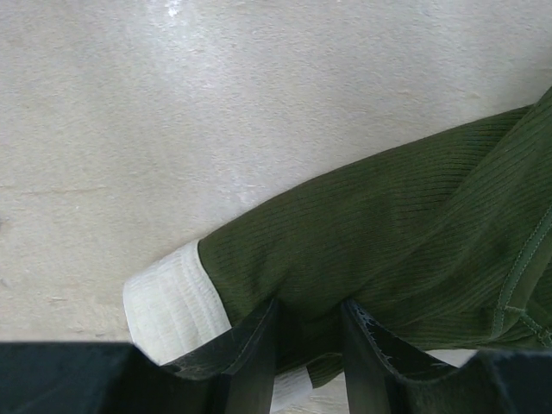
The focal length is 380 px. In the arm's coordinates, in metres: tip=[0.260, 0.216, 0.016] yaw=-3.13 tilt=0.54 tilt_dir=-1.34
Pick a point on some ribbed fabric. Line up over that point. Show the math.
Ribbed fabric: pixel (490, 232)
Spot straight below the gripper: (306, 303)
Gap right in the picture ≈ 0.066 m
Gap up in the picture ≈ 0.031 m
Picture right, in the arm's axes = (cos(yaw), sin(yaw)) = (cos(-3.13), sin(-3.13)) = (-1.000, -0.012)
Picture up, in the arm's axes = (-sin(yaw), cos(yaw)) = (0.012, -1.000)
Move = gap right * picture right + gap up * picture up = 0.066 * (-1.000, -0.012) + 0.031 * (0.012, -1.000) = (-0.066, -0.032) m
Goal = tip + move = (0.260, 0.216) + (-0.066, -0.032) = (0.194, 0.184) m
Distance to move = sqrt((-0.066)^2 + (-0.032)^2) = 0.073 m
Lined up before moving (within 0.02 m)? 0.073 >= 0.02, so no
